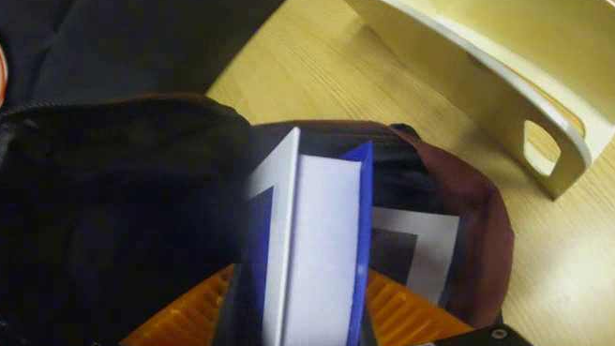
which one closer to camera, the white slotted bookshelf @ <503, 2> or the blue-covered book @ <315, 226>? Answer in a sentence.
In the comparison between the white slotted bookshelf @ <503, 2> and the blue-covered book @ <315, 226>, the closer to the camera is the blue-covered book.

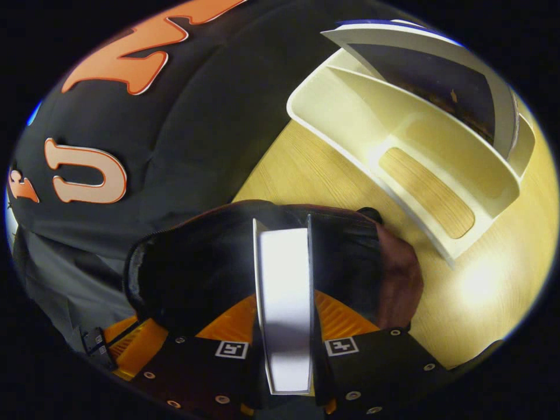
which one closer to camera, the white-covered book @ <285, 279> or the bookshelf @ <371, 129>? Answer in a sentence.
In the comparison between the white-covered book @ <285, 279> and the bookshelf @ <371, 129>, the closer to the camera is the white-covered book.

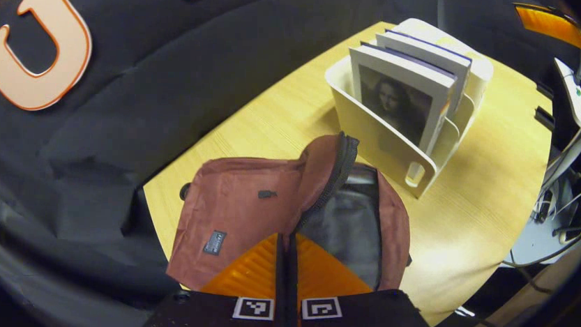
which one closer to camera, the surface at <423, 107> or the surface at <378, 120>? Answer in a sentence.
In the comparison between the surface at <423, 107> and the surface at <378, 120>, the closer to the camera is the surface at <423, 107>.

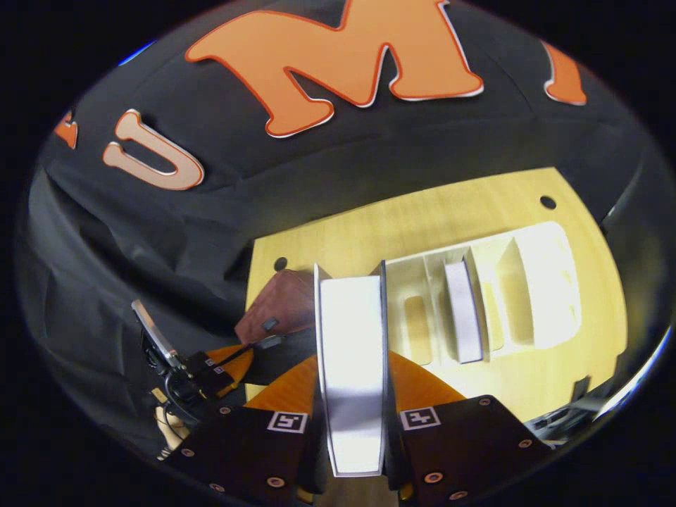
which one closer to camera, the book @ <351, 366> or the surface at <446, 268>? Answer in a sentence.
In the comparison between the book @ <351, 366> and the surface at <446, 268>, the closer to the camera is the book @ <351, 366>.

